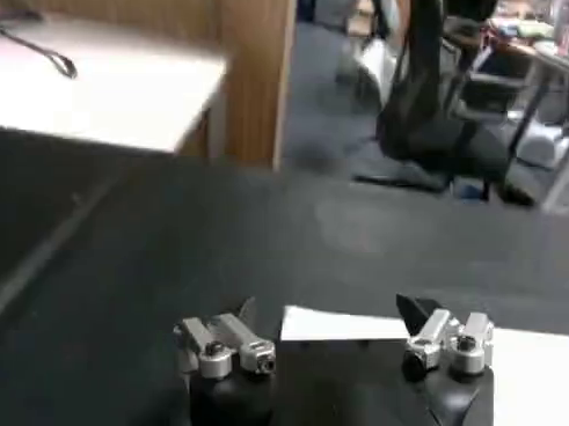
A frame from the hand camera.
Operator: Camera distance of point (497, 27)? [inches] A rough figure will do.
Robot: 74 in.
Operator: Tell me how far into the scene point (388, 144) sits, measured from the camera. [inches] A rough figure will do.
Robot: 64 in.
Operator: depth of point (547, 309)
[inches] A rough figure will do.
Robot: 13 in.
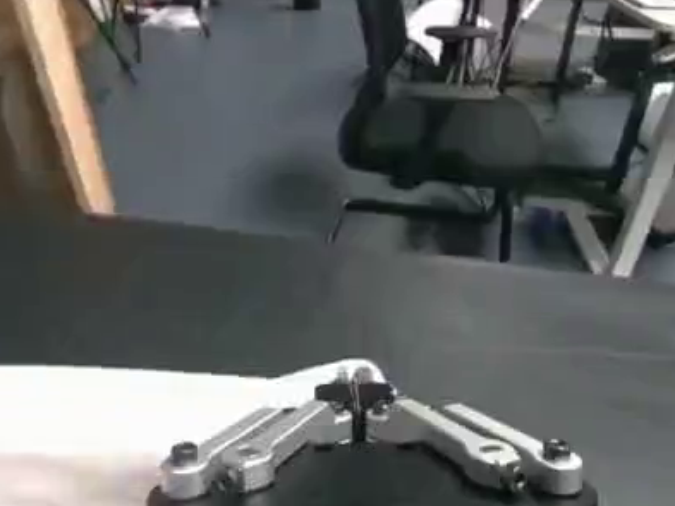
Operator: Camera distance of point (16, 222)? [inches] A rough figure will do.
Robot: 19 in.
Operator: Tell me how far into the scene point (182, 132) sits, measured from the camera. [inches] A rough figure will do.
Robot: 107 in.
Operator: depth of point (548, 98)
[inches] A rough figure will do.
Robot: 122 in.
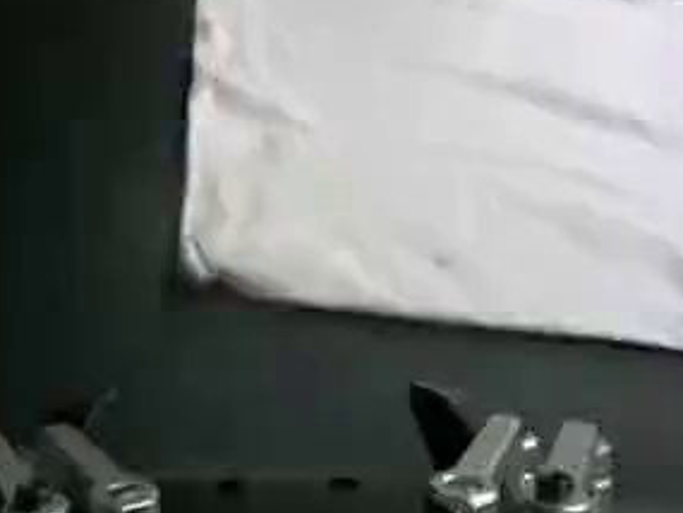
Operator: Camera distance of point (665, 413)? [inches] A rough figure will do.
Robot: 15 in.
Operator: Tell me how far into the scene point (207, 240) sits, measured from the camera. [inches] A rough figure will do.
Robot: 14 in.
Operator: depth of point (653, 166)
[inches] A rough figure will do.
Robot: 21 in.
